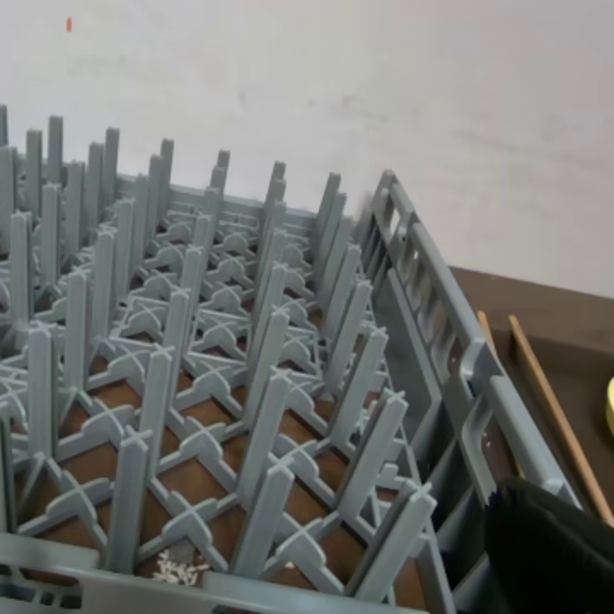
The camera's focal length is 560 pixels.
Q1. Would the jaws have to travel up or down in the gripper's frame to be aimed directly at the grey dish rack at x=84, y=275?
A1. down

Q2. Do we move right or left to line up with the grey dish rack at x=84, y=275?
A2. left

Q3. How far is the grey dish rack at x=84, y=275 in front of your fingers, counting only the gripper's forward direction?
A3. 192mm

